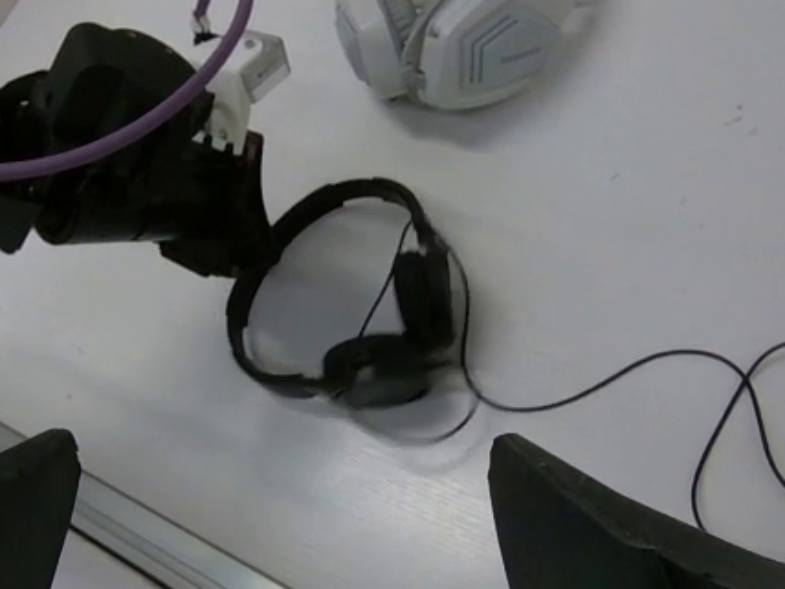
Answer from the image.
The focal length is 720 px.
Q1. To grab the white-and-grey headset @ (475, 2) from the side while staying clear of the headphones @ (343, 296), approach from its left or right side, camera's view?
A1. right

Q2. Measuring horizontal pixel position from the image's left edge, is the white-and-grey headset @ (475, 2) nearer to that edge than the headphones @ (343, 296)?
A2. no

